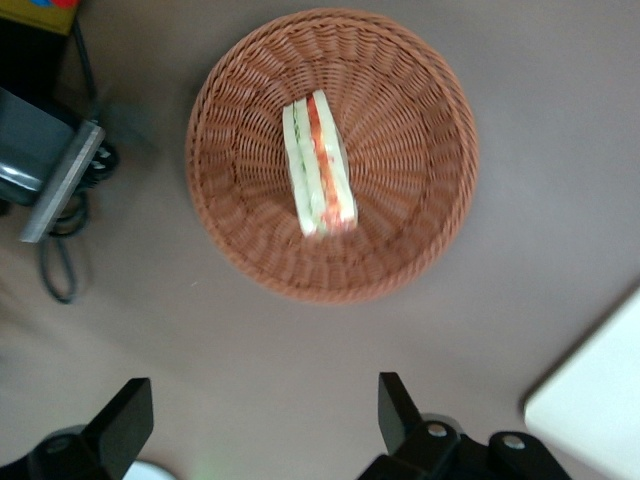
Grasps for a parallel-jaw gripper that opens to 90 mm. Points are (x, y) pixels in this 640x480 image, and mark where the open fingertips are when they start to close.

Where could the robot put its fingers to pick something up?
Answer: [[273, 192], [362, 156]]

